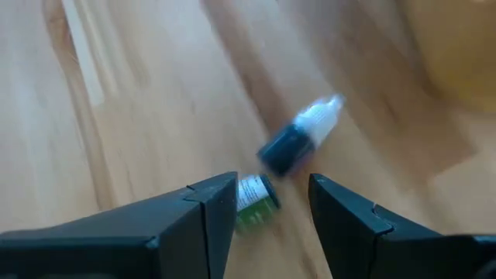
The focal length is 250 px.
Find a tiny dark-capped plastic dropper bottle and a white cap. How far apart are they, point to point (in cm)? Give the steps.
Tiny dark-capped plastic dropper bottle: at (291, 146), depth ≈ 11.1 cm
White cap: at (315, 119), depth ≈ 11.7 cm
Offset across the image ≈ 1.7 cm
Depth offset = 11.7 - 11.1 = 0.6 cm
Distance = √(offset across the image² + depth offset²) = √(1.7² + 0.6²) = 1.8 cm
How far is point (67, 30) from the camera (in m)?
0.162
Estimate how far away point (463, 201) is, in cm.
11.2
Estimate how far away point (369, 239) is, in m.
0.062
